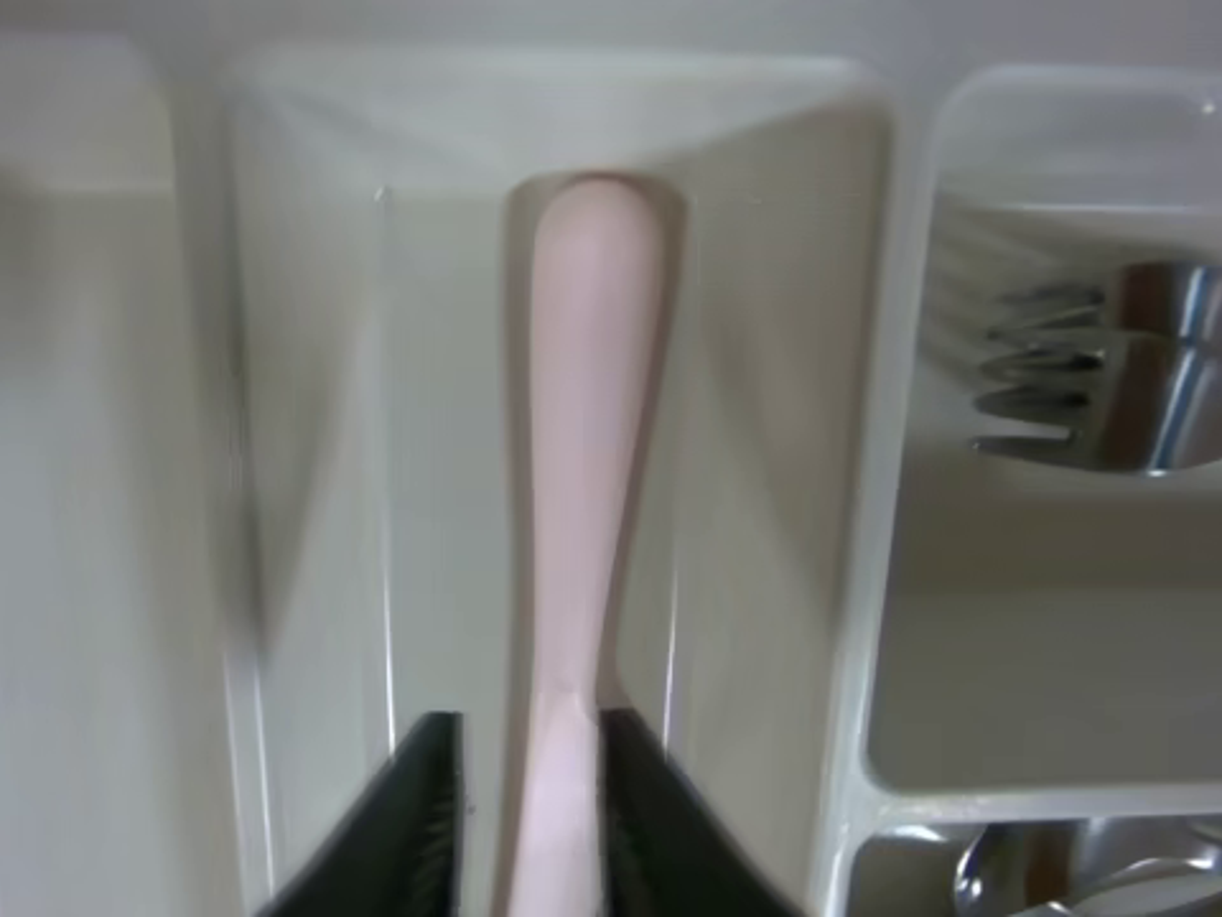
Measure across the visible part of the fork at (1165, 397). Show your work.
Physical size ≈ 2.4 cm
Endpoints: (1157, 475), (1172, 340)
Size in pixels = sqrt((1172 - 1157)^2 + (475 - 340)^2) = 136 px
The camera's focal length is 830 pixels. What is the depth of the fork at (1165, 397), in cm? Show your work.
Distance from the camera = focal length * physical size / size in pixels = 830 * 2.4 / 136 = 14.6 cm
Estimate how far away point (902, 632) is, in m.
0.152
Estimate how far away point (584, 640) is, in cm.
15.6
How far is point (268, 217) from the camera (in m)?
0.132
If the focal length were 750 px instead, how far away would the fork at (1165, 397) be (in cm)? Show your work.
Distance from the camera = focal length * physical size / size in pixels = 750 * 2.4 / 136 = 13.2 cm
